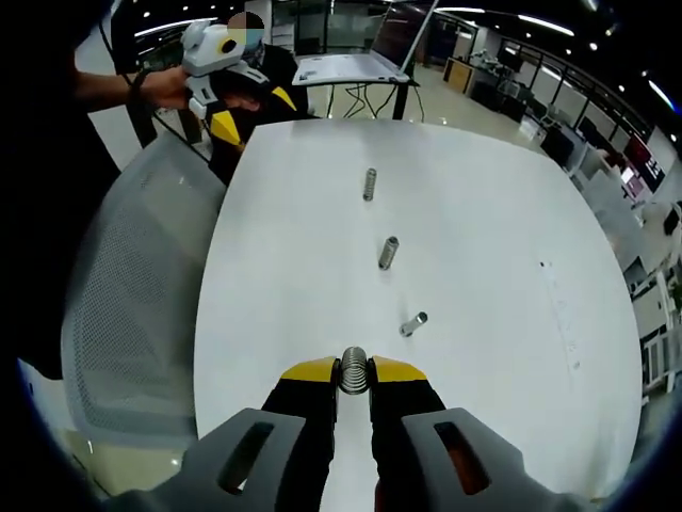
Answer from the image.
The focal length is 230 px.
Query: From this vantage point, how far off is point [411, 233]? I need it in centimeters. A rough figure will do. Spell it out.
Result: thirty-three centimetres
Query: What is the distance between the camera and point [516, 123]? I need it in centimeters. A rough figure will do. Spell it out.
Result: three hundred four centimetres
Query: Can you tell how much farther the camera is from point [528, 278] than from point [184, 323]? I need it in centimeters. A rough figure will do. Spell it out.
Result: four centimetres
